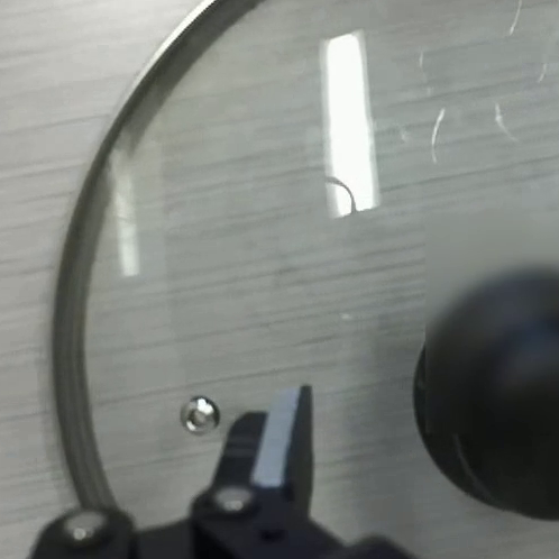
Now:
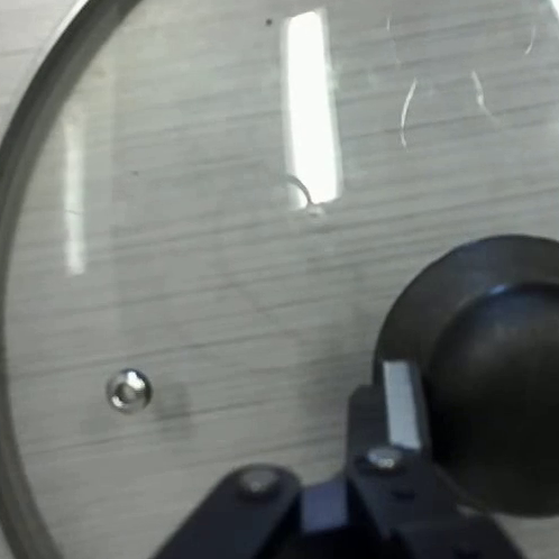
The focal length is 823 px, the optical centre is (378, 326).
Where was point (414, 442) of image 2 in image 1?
on the gripper
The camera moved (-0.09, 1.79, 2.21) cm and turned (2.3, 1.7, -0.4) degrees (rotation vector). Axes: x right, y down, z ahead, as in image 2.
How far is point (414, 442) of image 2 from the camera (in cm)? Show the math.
Same point in image 1: it moves with the camera, so can't triangulate
Estimated depth ≈ 13.2 cm
